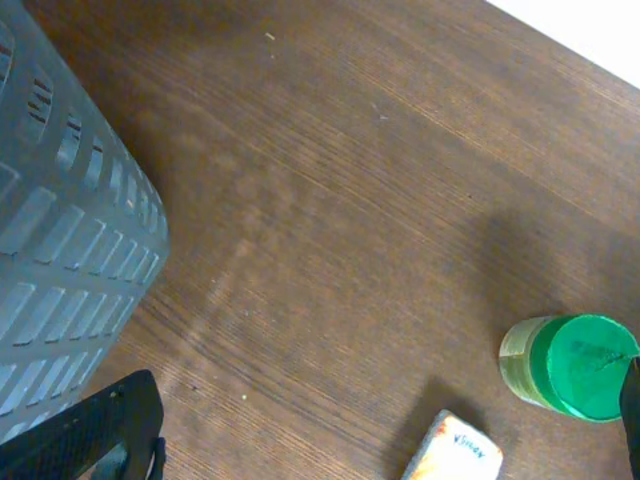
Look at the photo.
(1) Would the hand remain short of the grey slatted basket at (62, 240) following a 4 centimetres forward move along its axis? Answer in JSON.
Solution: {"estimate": true}
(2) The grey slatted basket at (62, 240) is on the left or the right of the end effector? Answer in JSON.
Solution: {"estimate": "left"}
